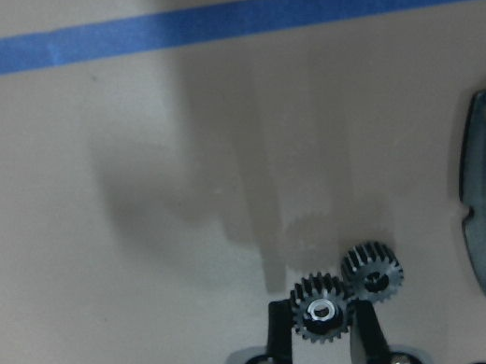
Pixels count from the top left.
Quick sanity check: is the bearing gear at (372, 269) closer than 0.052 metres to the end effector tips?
yes
